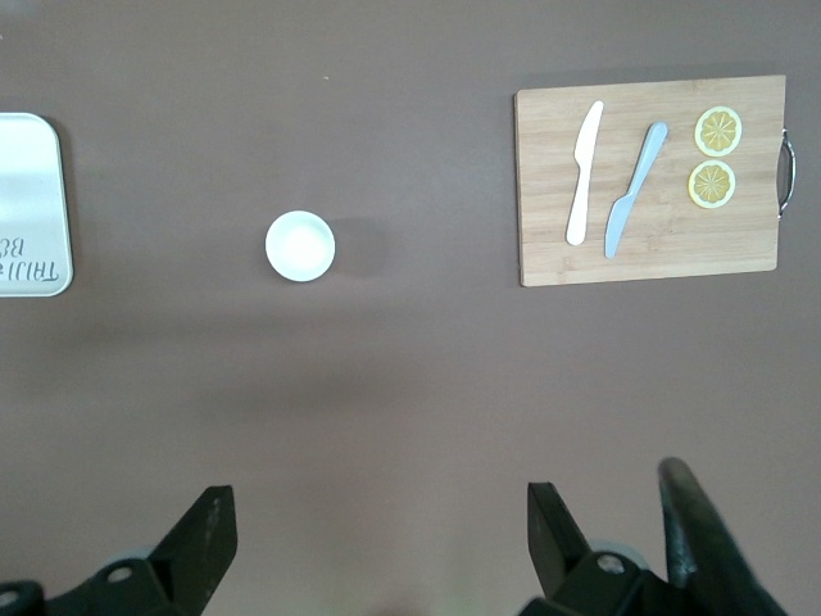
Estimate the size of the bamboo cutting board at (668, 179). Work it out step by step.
Real size ≈ 32.7 cm
Edges: (519, 188), (776, 174)
Size in the image = sqrt((776 - 519)^2 + (188 - 174)^2) = 257 px
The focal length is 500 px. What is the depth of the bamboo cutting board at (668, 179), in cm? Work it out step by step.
Distance = focal length * real size / size in the image = 500 * 32.7 / 257 = 63.6 cm
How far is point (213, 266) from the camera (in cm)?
63.0
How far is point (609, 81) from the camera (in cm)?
60.8
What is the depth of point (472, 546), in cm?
69.1
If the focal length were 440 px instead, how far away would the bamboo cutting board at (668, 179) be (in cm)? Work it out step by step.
Distance = focal length * real size / size in the image = 440 * 32.7 / 257 = 56.0 cm
